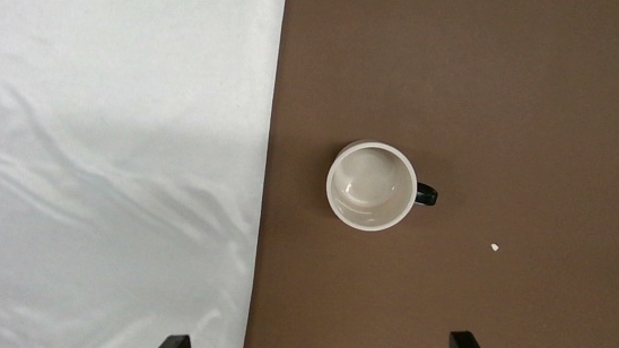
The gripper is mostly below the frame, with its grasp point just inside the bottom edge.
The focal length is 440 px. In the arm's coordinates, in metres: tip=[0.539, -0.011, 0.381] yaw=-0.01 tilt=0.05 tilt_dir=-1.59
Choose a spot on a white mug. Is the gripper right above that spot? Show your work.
White mug: at (374, 189)
Going straight down, the gripper lands at: (338, 177)
Offset right in the picture ≈ 0.044 m
Offset up in the picture ≈ -0.016 m
Picture right, in the arm's axes = (cos(yaw), sin(yaw)) = (cos(-0.01), sin(-0.01)) = (1.000, -0.010)
Picture up, in the arm's axes = (-sin(yaw), cos(yaw)) = (0.010, 1.000)
Move = offset right * picture right + offset up * picture up = 0.044 * (1.000, -0.010) + (-0.016) * (0.010, 1.000) = (0.044, -0.016) m
New position = tip + move = (0.539, -0.011) + (0.044, -0.016) = (0.583, -0.027) m
Length of the move = sqrt(0.044^2 + (-0.016)^2) = 0.047 m
Lined up (within 0.02 m)? 0.047 >= 0.02, so no
